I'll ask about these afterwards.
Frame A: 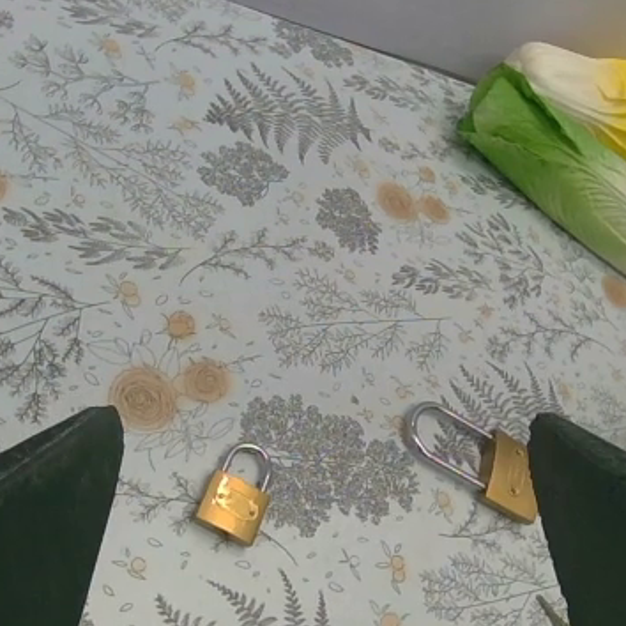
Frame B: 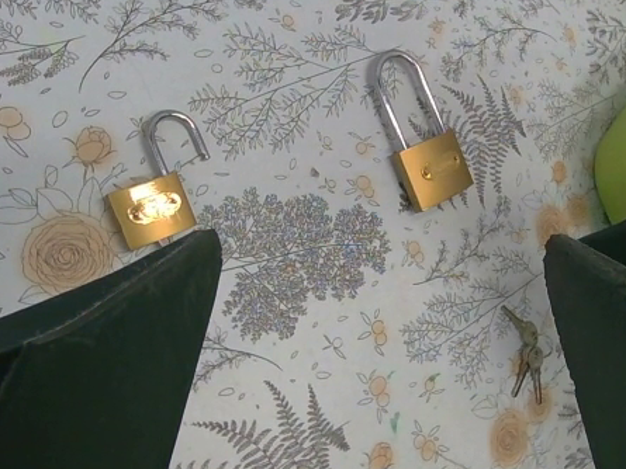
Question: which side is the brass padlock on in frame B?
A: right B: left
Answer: A

